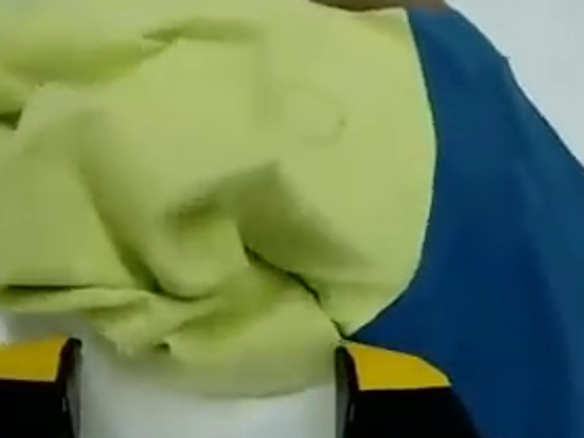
Q1. Which is closest to the camera between the spot at pixel (472, 138) and the blue sleeve @ (532, 251)?
A1. blue sleeve @ (532, 251)

Q2. Is the garment @ (197, 163) nearer the camera than the spot at pixel (501, 155), or is it the reverse?
A2. garment @ (197, 163)

Q3. How far off is the spot at pixel (426, 163) from whoever took this picture, in cm?
A3. 17.8

Q4. What depth would a depth sensor at the camera report for the spot at pixel (124, 69), in cm?
A4. 20.0

Q5. Nearer to camera: the spot at pixel (386, 105), or the spot at pixel (174, 188)?
A5. spot at pixel (174, 188)

Q6. the depth at the spot at pixel (217, 11), in cm?
A6. 23.3

Q7. How far would I have to move to get from the garment @ (197, 163) to the blue sleeve @ (532, 251) in a straight line, in cm?
A7. 13.6

